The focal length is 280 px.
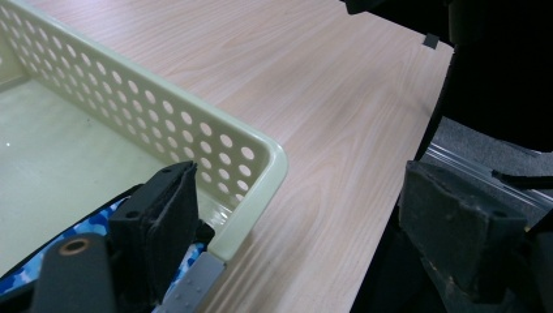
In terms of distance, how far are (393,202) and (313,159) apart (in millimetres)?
77

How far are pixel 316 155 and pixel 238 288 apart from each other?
133 mm

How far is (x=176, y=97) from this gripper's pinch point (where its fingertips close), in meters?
0.10

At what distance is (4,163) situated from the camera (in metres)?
0.21

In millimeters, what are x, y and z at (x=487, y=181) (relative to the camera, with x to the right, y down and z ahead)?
(984, 118, 1313)

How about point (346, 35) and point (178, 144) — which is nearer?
point (178, 144)

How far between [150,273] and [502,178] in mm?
1692

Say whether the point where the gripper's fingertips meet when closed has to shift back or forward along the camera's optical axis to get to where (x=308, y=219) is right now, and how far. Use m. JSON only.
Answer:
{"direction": "forward", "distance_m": 0.105}

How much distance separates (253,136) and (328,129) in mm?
151

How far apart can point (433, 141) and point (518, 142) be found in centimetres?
35.1

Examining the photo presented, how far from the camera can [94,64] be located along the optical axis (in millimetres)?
193

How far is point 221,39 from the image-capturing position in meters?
0.37

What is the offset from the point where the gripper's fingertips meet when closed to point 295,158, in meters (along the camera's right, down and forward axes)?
(0.007, -0.006, 0.143)

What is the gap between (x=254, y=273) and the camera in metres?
0.19

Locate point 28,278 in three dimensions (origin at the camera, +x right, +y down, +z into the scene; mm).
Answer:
(-123, 60, 139)

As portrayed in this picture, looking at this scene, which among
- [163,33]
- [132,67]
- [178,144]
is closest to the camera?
[132,67]

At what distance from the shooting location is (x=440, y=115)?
0.34 metres

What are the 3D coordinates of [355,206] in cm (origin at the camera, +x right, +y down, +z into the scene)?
(6.5, 4.1, 23.3)

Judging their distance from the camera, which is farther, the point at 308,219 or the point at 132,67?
the point at 308,219

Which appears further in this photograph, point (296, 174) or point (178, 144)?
point (296, 174)

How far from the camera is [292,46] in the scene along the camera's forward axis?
15.10 inches

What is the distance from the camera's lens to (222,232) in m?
0.12

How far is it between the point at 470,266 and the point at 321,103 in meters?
0.26

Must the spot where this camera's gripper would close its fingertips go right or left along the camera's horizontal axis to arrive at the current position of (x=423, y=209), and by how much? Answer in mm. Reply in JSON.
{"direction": "right", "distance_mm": 33}

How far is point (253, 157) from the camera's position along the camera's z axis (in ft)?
0.53

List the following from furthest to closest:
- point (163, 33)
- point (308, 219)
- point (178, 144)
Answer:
point (163, 33), point (308, 219), point (178, 144)

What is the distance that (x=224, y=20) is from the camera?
40.2cm
